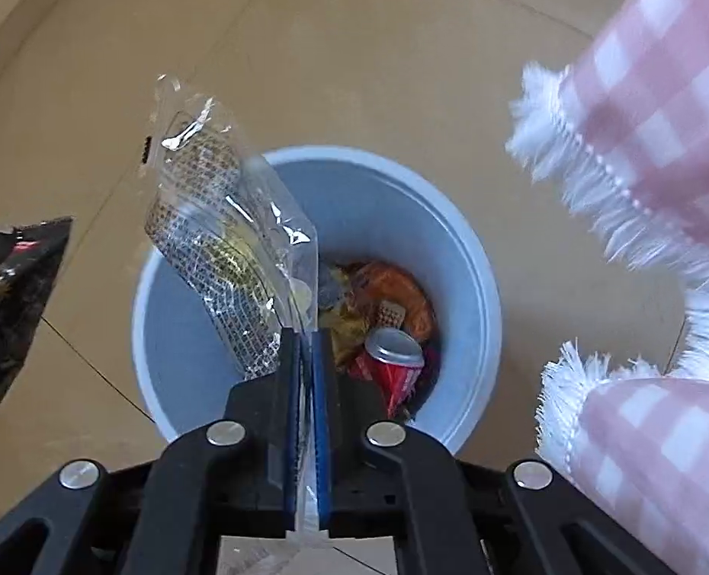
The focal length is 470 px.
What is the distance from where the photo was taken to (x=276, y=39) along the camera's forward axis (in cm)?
62.9

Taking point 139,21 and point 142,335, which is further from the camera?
point 139,21

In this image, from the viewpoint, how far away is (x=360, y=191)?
342 millimetres

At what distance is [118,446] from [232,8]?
695 millimetres

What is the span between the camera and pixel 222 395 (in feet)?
1.23

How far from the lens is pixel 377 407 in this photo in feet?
0.30

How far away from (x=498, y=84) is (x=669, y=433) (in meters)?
0.60

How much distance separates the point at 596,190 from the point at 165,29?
76.9 cm

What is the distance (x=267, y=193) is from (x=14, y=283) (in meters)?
0.08

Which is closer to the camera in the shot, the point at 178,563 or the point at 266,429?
the point at 178,563

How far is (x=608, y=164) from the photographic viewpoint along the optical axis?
0.404 ft

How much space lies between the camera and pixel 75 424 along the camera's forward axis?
564 mm

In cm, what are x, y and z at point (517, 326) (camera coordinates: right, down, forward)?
(19.2, 4.9, 53.2)

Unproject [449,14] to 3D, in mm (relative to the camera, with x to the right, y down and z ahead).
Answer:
(152, -399, 607)

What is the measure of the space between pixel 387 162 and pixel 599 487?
0.783 feet

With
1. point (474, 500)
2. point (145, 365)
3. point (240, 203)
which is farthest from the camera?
point (145, 365)

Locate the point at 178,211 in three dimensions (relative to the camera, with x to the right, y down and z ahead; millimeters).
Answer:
(-54, -23, 137)

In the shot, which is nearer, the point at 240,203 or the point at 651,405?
the point at 651,405

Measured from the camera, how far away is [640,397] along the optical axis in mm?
104

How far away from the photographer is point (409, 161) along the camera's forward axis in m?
0.58

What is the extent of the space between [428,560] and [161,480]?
0.137ft

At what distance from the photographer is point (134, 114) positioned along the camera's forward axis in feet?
2.08

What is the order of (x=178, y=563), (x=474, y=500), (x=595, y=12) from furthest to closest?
(x=595, y=12)
(x=474, y=500)
(x=178, y=563)
